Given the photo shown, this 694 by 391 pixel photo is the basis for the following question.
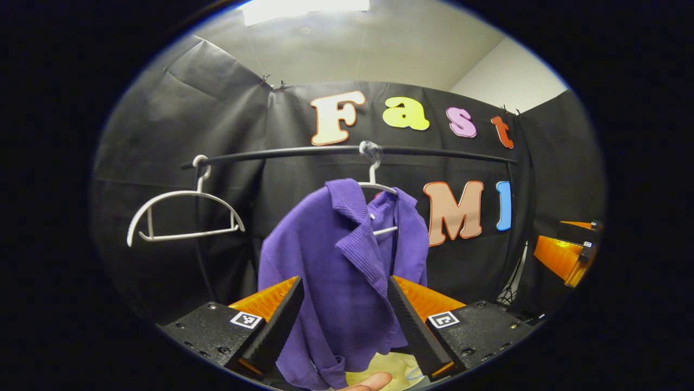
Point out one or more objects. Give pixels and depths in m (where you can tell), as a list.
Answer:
- purple jacket [336, 260]
- black rail [303, 151]: 0.273 m
- empty white hanger [184, 214]

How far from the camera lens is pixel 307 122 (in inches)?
29.08

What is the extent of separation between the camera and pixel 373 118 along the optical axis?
2.338 ft

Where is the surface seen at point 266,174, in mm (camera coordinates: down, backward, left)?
(-111, -685, 345)

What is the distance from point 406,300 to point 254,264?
716 millimetres

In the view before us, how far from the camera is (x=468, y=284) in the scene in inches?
23.07

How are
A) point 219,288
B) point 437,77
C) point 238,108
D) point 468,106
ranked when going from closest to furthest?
point 219,288 → point 238,108 → point 468,106 → point 437,77

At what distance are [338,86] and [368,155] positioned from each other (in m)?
0.769

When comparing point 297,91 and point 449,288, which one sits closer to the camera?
point 449,288

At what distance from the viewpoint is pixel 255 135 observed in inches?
26.10

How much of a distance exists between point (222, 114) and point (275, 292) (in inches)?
27.68

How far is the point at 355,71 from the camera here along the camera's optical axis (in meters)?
1.440

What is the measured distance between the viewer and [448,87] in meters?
1.459

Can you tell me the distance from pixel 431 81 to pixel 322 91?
1606 mm

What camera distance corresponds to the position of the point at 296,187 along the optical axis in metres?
0.689

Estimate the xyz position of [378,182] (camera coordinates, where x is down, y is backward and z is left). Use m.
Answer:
(-0.065, -0.668, -0.123)

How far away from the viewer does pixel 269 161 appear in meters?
0.692

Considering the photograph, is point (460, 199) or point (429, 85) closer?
point (460, 199)
